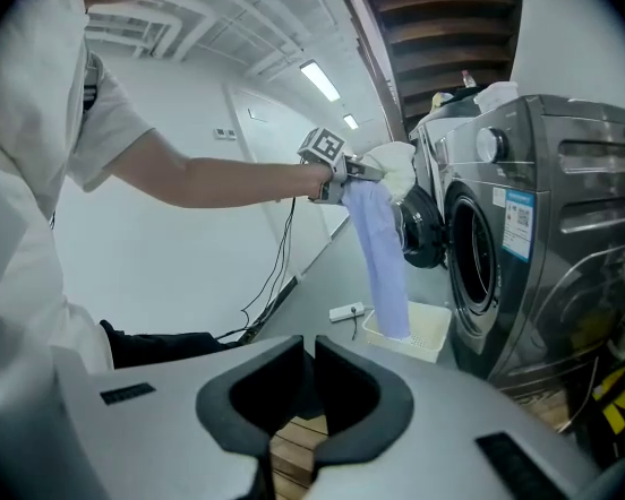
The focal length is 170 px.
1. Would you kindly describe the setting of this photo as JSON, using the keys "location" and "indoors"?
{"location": "laundry area", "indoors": true}
2. Distance of the lavender cloth @ (x=383, y=258) from the lens?
Close to 38.3 cm.
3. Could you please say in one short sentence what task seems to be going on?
Someone seems to be moving laundry between a washing machine and a basket.
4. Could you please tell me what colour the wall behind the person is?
White
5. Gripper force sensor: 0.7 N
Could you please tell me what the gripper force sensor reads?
0.7 N
